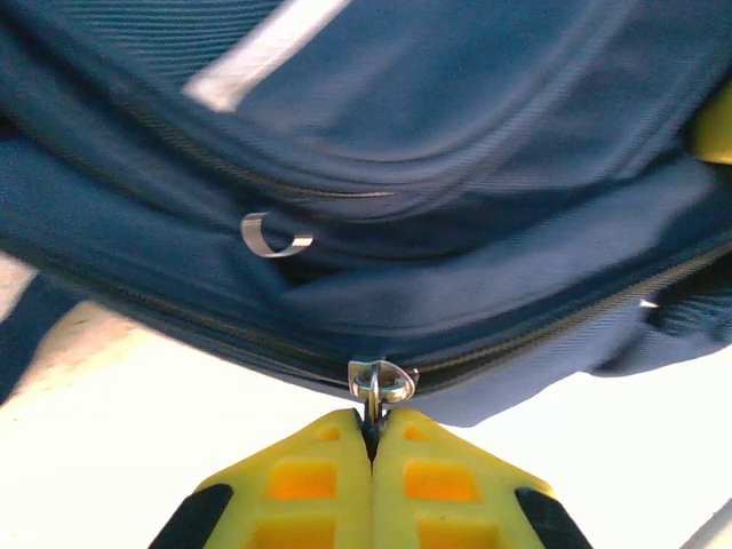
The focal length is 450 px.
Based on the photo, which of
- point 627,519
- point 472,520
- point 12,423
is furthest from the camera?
point 627,519

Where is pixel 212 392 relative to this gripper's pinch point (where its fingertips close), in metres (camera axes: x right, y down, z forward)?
(-0.064, 0.015, 0.089)

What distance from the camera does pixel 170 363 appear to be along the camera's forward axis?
0.179 meters

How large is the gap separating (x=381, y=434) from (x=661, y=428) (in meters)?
0.230

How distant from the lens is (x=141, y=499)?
0.172m

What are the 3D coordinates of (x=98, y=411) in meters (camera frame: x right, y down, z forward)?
(-0.103, 0.053, 0.171)

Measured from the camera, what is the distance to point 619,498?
22.7 centimetres

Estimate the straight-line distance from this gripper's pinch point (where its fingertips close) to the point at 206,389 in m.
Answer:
0.111

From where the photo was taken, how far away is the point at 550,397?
0.221 m

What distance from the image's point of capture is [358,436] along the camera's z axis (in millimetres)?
78

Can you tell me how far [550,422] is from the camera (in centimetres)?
22.0

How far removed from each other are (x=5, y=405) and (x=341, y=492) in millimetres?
165

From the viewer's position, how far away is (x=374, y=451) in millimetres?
74

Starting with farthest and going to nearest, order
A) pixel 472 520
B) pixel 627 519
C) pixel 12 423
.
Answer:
pixel 627 519 > pixel 12 423 > pixel 472 520

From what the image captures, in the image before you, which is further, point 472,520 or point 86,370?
point 86,370

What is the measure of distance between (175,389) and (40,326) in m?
0.055

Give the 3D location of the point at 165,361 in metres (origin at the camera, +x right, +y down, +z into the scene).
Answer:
(-0.081, 0.035, 0.178)

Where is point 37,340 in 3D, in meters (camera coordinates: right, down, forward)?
(-0.125, 0.025, 0.167)

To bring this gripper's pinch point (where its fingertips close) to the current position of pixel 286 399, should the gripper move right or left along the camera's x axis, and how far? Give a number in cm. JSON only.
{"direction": "left", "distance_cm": 3.5}

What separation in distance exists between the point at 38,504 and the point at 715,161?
0.862ft

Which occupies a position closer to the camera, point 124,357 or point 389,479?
point 389,479

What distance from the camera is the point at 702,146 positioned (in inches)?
5.30

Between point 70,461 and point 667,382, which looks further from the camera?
point 667,382

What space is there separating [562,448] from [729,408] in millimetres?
113

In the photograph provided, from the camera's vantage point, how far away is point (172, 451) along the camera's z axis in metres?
0.176

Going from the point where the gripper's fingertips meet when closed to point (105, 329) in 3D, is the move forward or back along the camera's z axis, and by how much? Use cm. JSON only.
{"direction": "forward", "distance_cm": 8.1}

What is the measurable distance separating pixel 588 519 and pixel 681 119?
191 mm
